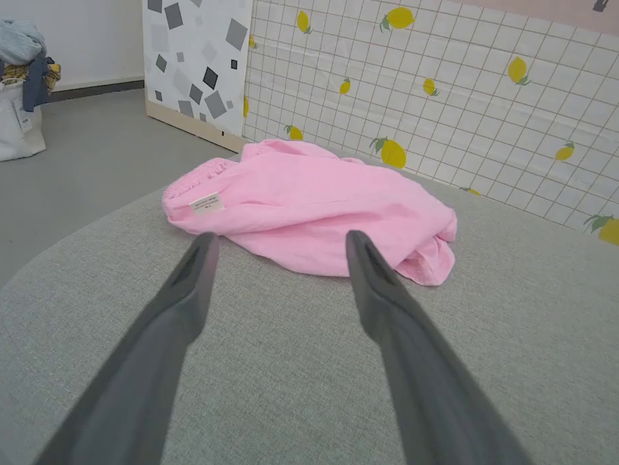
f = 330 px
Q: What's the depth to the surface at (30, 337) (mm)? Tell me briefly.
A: 203 millimetres.
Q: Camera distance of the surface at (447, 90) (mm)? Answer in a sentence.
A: It's about 894 millimetres away.
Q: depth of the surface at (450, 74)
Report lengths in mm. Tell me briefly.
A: Estimated at 875 millimetres.
